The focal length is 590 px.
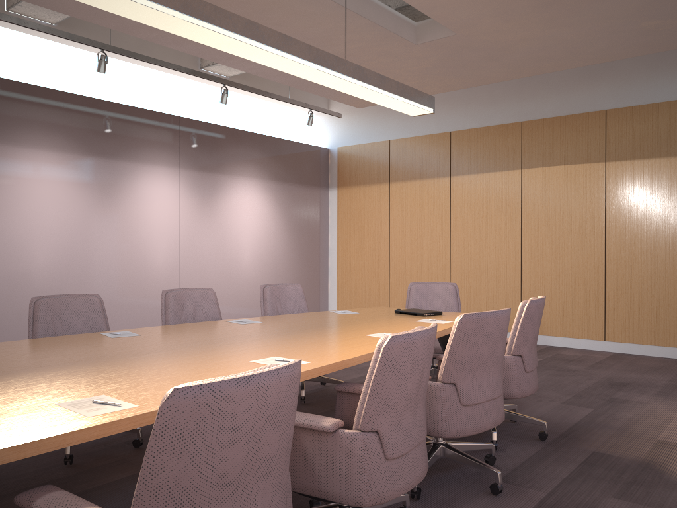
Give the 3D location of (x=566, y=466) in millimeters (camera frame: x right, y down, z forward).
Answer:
(1333, 1241, 3423)

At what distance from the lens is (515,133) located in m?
8.11

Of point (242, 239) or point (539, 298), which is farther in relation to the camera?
point (242, 239)

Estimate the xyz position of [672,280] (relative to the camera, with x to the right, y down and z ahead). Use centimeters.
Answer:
(394, 31, 692)

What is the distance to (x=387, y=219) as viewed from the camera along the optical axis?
9.44m

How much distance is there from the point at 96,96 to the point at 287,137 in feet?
11.2

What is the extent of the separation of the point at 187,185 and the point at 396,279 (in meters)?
3.55

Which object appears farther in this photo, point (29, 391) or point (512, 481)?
point (512, 481)

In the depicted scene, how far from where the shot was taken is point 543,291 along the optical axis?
7.88m

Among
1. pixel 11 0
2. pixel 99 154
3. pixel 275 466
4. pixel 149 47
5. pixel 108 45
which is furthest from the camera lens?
pixel 149 47

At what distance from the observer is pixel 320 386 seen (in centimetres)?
543

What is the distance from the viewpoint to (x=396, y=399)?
2188 mm

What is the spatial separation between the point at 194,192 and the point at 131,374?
19.2 ft

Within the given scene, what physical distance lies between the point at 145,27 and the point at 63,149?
2.40m

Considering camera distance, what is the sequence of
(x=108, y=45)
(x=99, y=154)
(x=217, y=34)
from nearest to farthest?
(x=217, y=34), (x=108, y=45), (x=99, y=154)

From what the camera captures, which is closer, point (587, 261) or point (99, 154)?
point (99, 154)

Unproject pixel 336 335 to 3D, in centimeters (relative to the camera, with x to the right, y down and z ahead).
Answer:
(-1, 49, 350)

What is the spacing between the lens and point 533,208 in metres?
7.96

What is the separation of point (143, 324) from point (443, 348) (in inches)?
170

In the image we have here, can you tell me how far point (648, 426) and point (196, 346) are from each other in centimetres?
328

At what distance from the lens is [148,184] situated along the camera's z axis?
7.43 metres

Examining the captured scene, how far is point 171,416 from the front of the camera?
131 centimetres

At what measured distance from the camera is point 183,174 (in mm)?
7848
